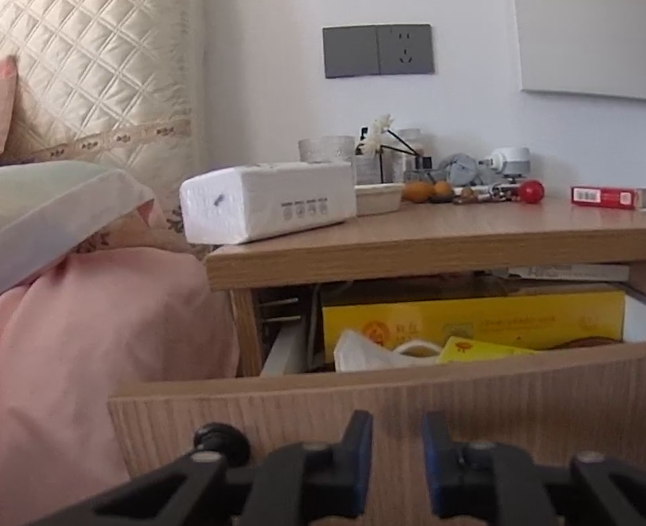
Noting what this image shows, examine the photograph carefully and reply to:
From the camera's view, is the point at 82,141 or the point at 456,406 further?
the point at 82,141

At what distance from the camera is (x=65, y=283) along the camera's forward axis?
38.8 centimetres

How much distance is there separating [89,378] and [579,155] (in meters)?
0.782

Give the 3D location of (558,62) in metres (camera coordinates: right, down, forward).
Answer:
(0.370, -0.339, 0.701)

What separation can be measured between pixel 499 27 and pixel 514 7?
1.76 inches

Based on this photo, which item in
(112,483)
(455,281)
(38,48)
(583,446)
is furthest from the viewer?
(38,48)

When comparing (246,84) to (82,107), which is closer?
(82,107)

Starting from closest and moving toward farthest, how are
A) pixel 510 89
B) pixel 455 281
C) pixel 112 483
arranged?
1. pixel 112 483
2. pixel 455 281
3. pixel 510 89

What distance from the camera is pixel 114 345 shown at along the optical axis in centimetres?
34.6

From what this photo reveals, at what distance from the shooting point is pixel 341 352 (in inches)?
13.43

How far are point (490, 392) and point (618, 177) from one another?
76.2 cm

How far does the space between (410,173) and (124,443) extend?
586 mm

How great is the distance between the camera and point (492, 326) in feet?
1.268

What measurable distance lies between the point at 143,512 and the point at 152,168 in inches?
24.28

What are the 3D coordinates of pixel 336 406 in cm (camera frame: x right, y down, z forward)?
(0.4, 5.2, 17.6)

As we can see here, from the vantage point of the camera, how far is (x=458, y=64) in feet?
2.402

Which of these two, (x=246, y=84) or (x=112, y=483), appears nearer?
(x=112, y=483)

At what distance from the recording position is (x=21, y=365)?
0.842 feet

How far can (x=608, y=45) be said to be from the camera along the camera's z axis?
0.686 meters

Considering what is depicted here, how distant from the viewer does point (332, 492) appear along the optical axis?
9.1 centimetres

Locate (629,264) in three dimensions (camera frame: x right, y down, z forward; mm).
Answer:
(291, -4, 410)

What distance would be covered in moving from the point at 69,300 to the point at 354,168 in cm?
47.2

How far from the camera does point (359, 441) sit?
11.2 cm
